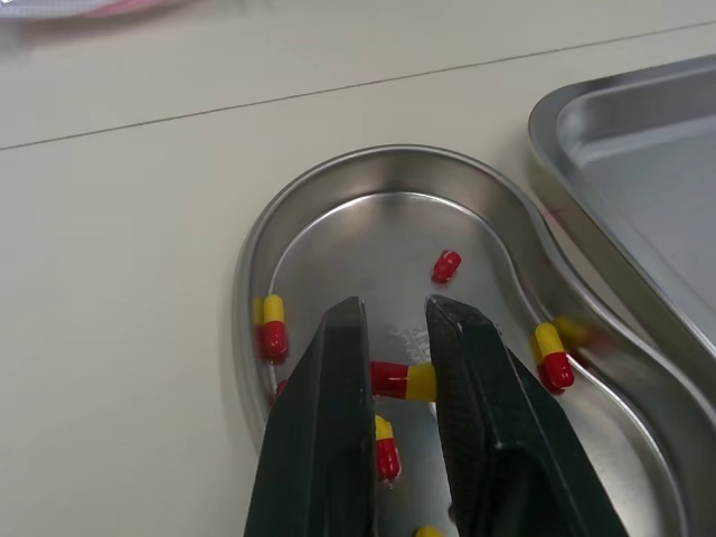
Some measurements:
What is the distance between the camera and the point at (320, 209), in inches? Estimated at 7.2 inches.
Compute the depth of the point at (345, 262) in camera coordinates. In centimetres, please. 17.1 centimetres or so.
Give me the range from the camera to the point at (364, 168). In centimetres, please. I'd say 18.7 centimetres.
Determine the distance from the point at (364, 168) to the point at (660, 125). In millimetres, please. ~164 millimetres
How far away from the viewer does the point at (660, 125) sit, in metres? About 0.229 metres from the camera.
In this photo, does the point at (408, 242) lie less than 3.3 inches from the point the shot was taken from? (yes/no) no
